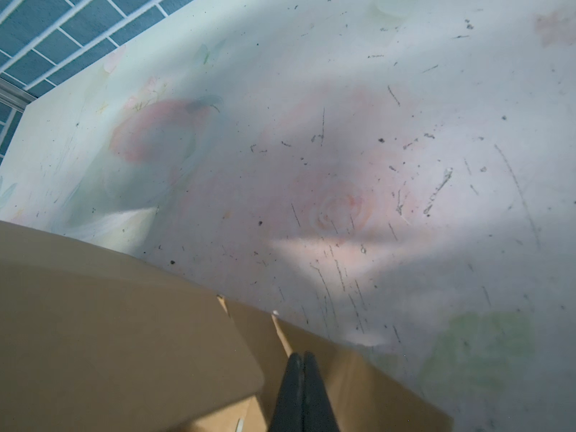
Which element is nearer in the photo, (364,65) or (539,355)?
(539,355)

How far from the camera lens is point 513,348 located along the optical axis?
96mm

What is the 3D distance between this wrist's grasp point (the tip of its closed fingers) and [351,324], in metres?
0.05

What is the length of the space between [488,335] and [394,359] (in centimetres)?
4.2

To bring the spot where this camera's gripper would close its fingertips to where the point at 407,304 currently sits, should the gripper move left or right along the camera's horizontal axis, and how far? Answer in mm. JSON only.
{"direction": "right", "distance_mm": 57}

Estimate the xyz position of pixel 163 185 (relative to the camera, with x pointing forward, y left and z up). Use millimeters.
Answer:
(242, 119, 27)

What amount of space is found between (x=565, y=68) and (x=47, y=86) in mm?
806

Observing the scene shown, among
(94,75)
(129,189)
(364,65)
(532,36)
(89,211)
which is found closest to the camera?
(532,36)

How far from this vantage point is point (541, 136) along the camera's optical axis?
11.6cm

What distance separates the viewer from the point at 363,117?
0.541 feet

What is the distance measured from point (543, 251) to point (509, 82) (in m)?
0.09

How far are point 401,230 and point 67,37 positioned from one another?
0.62 meters

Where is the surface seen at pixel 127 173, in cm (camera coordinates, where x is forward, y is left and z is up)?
(28.0, 17.7, 4.4)

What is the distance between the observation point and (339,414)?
11.2 centimetres

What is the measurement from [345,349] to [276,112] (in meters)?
0.17

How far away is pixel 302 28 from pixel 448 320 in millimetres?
239

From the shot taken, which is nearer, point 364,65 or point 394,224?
point 394,224

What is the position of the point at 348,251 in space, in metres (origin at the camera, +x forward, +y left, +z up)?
(0.141, -0.036, -0.020)

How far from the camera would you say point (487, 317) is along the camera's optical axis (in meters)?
0.10

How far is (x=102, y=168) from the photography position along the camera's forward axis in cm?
30.8

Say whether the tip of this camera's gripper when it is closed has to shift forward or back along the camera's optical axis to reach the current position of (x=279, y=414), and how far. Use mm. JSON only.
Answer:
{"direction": "back", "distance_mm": 28}

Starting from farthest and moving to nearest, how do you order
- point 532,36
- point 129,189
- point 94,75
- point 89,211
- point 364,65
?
point 94,75
point 89,211
point 129,189
point 364,65
point 532,36

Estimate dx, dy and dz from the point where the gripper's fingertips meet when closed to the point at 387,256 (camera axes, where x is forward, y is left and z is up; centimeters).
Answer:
(3.8, -5.1, 3.3)

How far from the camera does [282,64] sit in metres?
0.22

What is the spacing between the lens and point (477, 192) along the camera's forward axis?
120 millimetres

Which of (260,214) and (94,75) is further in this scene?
(94,75)

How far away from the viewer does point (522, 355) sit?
0.309ft
